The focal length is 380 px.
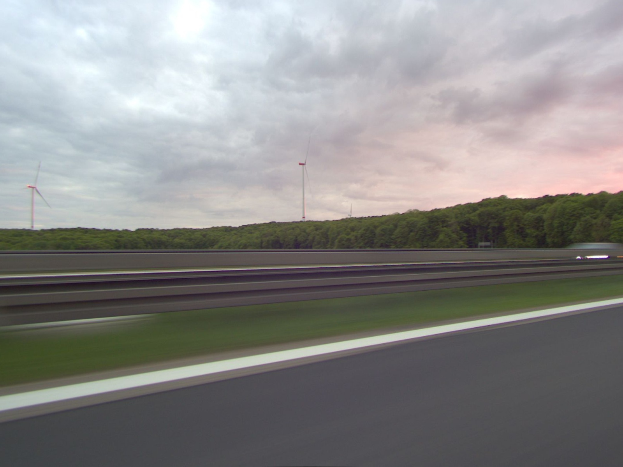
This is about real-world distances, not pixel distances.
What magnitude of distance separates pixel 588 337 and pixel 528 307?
87.5 inches

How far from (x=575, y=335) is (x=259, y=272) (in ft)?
18.4

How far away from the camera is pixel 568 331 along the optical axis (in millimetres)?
6148

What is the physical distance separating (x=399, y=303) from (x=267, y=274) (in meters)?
2.68

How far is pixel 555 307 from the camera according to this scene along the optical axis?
806cm

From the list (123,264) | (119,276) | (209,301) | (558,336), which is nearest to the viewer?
(123,264)

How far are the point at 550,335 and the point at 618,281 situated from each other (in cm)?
888

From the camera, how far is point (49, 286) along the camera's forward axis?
5.98 m

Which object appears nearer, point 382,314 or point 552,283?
point 382,314

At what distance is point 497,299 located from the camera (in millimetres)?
8411

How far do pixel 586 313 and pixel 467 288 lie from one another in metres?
2.45

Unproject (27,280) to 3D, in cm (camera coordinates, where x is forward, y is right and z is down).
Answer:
(607, -449, 72)

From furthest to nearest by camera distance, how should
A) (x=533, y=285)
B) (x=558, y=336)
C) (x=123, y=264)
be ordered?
(x=533, y=285), (x=558, y=336), (x=123, y=264)

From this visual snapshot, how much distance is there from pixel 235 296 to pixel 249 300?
0.74 feet

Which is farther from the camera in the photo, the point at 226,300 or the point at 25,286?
the point at 25,286

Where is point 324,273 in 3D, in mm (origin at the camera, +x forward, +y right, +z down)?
(8592, 290, 848)

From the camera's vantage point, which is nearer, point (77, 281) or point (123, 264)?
point (123, 264)

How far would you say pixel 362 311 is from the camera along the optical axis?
21.9 feet

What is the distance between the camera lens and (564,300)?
893 cm

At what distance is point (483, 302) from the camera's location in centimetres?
799

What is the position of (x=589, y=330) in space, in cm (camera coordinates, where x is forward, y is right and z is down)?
(615, 448, 151)

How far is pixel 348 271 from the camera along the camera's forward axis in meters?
9.03

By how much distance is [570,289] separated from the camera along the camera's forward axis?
977 cm
